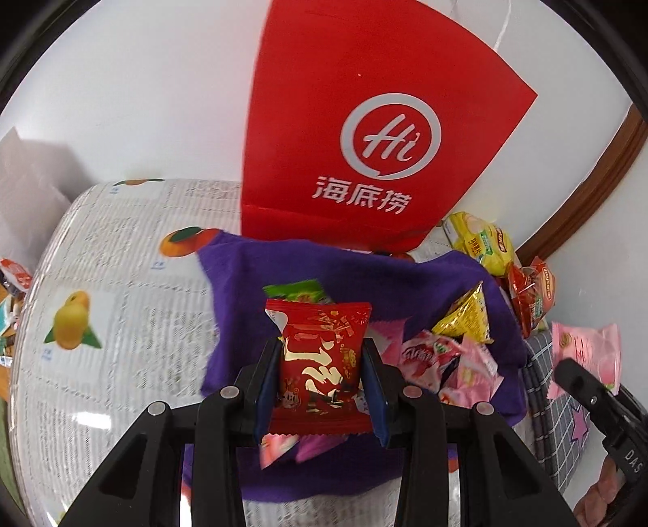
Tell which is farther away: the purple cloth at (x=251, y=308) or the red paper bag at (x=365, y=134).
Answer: The purple cloth
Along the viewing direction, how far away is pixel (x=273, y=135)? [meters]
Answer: 0.163 meters
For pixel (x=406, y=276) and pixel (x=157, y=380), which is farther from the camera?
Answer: Pixel (x=406, y=276)
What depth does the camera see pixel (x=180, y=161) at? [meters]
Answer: 0.274 meters
